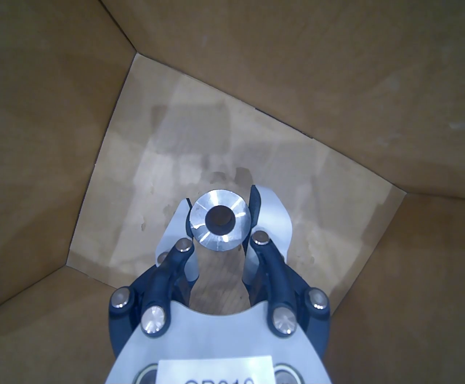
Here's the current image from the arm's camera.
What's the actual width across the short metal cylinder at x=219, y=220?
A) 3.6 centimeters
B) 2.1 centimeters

A

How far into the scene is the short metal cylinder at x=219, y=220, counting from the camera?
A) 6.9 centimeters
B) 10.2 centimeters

B

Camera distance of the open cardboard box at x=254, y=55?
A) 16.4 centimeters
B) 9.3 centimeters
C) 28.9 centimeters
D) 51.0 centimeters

B

